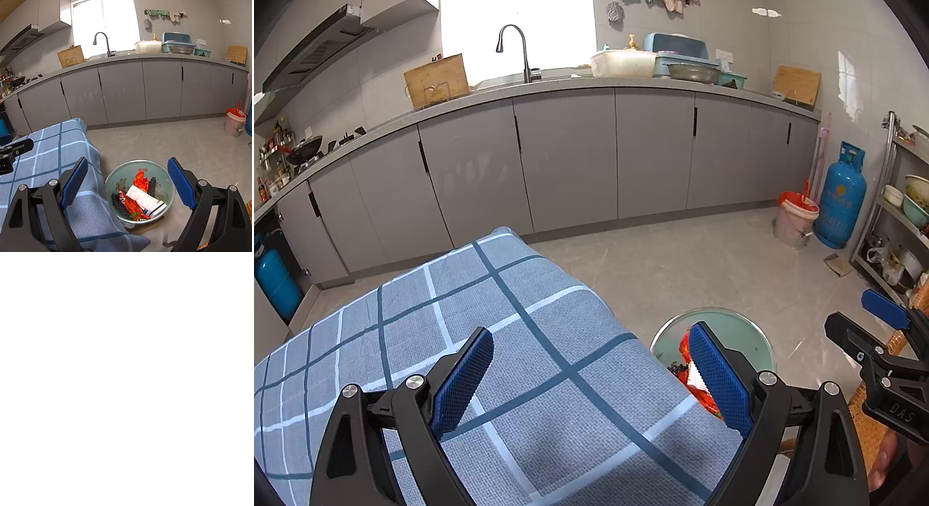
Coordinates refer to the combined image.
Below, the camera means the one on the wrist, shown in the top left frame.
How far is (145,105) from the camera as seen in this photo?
1.219 metres

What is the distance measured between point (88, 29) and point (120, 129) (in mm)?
1493

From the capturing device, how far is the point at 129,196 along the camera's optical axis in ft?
1.132

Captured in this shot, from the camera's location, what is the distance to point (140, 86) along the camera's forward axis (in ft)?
3.643

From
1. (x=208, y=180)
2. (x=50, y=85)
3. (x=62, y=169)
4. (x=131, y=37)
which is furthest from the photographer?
(x=131, y=37)

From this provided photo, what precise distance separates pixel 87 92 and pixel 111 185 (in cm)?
100.2

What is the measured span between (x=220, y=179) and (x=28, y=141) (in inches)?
40.32

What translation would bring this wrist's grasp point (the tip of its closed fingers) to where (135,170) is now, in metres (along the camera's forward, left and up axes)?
(0.289, -0.031, -0.123)

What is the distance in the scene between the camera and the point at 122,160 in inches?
37.40

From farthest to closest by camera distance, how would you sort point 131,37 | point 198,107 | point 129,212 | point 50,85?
point 131,37 > point 198,107 > point 50,85 > point 129,212

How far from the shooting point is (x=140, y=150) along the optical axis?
3.371 feet

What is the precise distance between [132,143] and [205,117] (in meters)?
1.009

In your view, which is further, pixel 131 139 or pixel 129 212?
pixel 131 139

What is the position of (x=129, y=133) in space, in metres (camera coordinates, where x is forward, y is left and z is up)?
(1.254, -0.042, -0.076)

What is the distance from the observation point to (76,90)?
3.690 ft

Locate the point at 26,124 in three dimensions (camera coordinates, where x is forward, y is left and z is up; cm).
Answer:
(131.8, 149.1, 3.4)

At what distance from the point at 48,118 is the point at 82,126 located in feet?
3.397

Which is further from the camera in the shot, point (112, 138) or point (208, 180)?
point (112, 138)

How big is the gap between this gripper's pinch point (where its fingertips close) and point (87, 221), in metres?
0.157

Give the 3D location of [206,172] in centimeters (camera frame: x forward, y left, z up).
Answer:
(69.5, -59.8, -34.4)

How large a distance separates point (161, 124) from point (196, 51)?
1.017 metres

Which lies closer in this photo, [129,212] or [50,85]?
[129,212]

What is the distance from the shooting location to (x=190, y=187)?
0.069 m

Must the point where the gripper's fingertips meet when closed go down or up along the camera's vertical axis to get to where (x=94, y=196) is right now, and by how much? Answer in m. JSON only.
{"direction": "down", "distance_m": 0.110}

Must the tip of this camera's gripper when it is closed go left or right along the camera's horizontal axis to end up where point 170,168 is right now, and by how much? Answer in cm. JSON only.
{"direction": "right", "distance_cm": 4.2}

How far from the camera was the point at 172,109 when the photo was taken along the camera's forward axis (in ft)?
4.060

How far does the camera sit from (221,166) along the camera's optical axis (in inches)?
27.19
